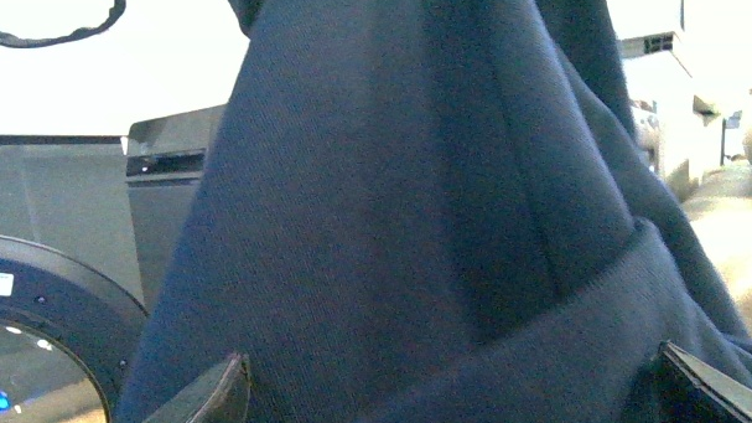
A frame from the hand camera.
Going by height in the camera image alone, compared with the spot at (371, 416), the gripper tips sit higher.
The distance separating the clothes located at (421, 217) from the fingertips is 0.03 meters.
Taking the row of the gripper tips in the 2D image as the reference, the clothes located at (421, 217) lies above it.
